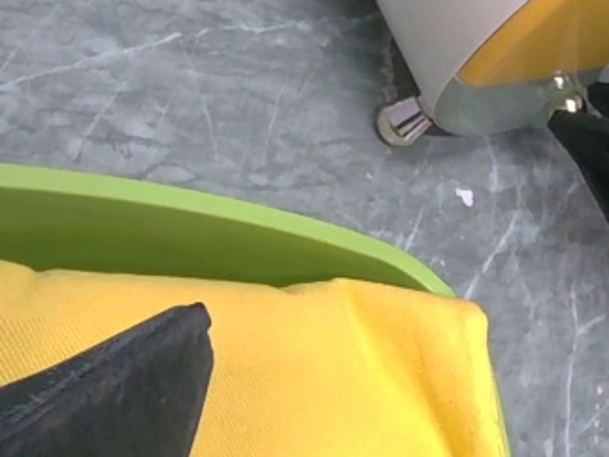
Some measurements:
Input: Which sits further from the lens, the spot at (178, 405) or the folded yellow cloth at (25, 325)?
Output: the folded yellow cloth at (25, 325)
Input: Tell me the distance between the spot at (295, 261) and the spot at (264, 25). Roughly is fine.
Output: 7in
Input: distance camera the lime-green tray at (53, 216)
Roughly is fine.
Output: 11in
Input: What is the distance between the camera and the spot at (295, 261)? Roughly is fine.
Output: 12in
